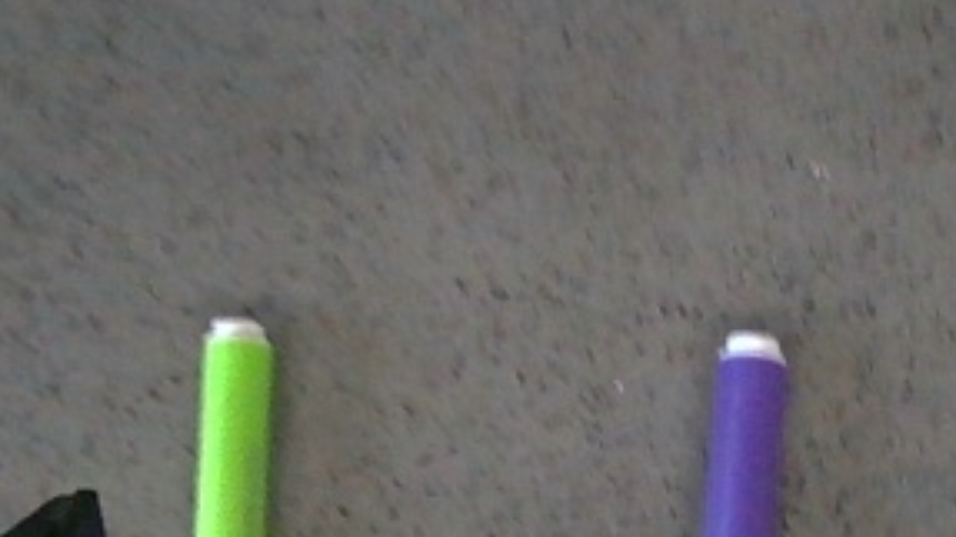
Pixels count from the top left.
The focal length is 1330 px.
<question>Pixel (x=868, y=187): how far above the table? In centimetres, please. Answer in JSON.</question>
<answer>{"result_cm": 0.0}</answer>
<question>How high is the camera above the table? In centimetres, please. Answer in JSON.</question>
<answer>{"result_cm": 29.9}</answer>
